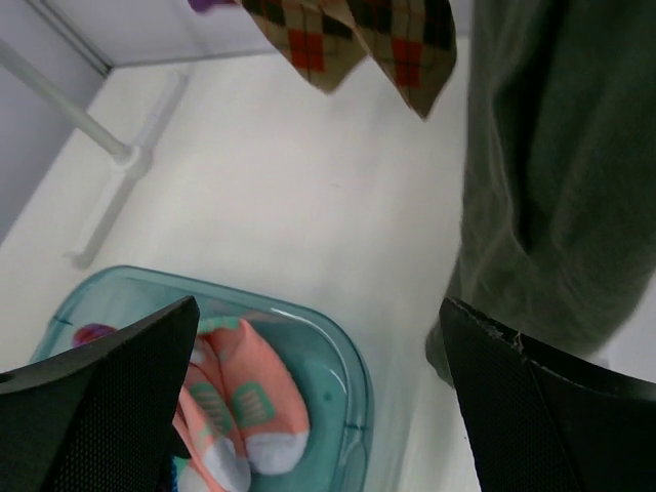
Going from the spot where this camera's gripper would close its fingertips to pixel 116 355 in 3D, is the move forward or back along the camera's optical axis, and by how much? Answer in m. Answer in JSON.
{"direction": "back", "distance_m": 0.057}

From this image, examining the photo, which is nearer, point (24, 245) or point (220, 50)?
point (24, 245)

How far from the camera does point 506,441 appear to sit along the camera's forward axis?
97mm

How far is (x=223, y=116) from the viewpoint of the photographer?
2.048ft

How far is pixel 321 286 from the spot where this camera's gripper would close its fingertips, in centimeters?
28.6

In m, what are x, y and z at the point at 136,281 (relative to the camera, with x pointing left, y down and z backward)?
(0.206, 0.034, -0.431)

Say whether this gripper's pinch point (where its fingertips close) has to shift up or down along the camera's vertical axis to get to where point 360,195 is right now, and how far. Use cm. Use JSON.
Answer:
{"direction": "up", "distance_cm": 8.3}

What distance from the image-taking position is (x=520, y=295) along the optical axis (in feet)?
0.50

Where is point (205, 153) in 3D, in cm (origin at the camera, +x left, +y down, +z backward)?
(18.3, -14.4, -60.0)

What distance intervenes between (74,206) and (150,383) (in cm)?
66.8

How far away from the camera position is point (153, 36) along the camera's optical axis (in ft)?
2.46

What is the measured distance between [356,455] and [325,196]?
0.30 meters

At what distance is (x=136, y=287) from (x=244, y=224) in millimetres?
146

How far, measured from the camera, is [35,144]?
2.520 feet

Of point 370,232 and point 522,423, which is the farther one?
point 370,232

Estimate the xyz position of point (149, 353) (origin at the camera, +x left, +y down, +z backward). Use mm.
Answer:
(49, 28, -109)

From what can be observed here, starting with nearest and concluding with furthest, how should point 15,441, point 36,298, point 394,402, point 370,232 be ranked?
point 15,441, point 394,402, point 370,232, point 36,298

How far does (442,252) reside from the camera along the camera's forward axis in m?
0.40

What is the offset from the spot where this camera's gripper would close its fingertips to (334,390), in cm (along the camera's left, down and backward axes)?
(-1.0, 11.2, -22.9)

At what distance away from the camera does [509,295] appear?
6.25 inches

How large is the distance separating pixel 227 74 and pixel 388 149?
0.35 m

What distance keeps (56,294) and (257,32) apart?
20.38 inches

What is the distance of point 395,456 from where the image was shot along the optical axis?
13.31 inches

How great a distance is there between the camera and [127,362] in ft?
0.32

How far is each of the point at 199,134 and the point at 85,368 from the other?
60.0 cm

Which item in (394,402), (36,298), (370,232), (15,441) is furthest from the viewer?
(36,298)

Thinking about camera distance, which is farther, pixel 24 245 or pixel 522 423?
pixel 24 245
